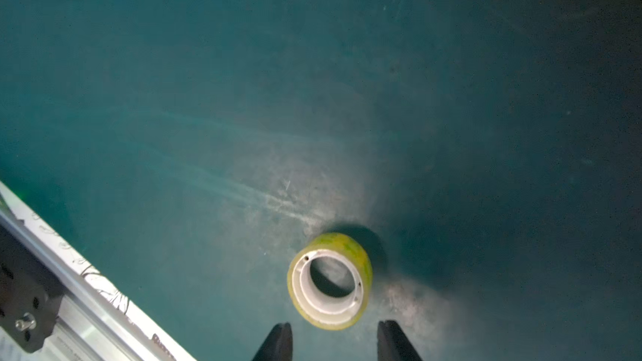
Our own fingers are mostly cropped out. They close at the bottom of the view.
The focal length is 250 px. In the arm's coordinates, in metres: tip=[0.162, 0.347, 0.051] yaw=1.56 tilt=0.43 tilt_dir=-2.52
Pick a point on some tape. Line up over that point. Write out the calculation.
Tape: pixel (329, 281)
Where the gripper would land: (343, 309)
Gap right in the image ≈ -0.010 m
Gap up in the image ≈ 0.006 m
Image right, in the arm's axes = (cos(yaw), sin(yaw)) = (cos(1.56), sin(1.56)) = (0.011, 1.000)
Image up, in the arm's axes = (-sin(yaw), cos(yaw)) = (-1.000, 0.011)
Move = gap right * image right + gap up * image up = -0.010 * (0.011, 1.000) + 0.006 * (-1.000, 0.011) = (-0.006, -0.010) m
Goal = tip + move = (0.162, 0.347) + (-0.006, -0.010) = (0.156, 0.337) m
Length of the move = sqrt((-0.006)^2 + (-0.010)^2) = 0.012 m
Lined up already (within 0.02 m)? 0.012 < 0.02, so yes
